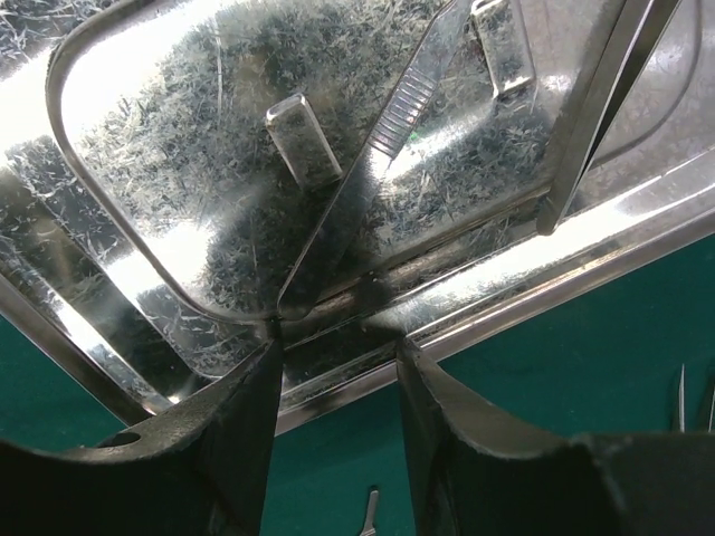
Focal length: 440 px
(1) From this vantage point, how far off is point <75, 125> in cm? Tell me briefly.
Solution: 10.9 cm or so.
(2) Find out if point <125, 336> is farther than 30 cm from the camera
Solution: Nope.
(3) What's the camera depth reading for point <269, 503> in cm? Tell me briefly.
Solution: About 18.6 cm from the camera.
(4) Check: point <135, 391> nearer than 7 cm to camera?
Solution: Nope.
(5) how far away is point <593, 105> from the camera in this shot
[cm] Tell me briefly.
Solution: Maybe 12.7 cm.
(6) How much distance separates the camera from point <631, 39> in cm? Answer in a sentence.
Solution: It's about 11.9 cm away.
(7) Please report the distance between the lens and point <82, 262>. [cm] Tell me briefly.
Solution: 12.5 cm, roughly.
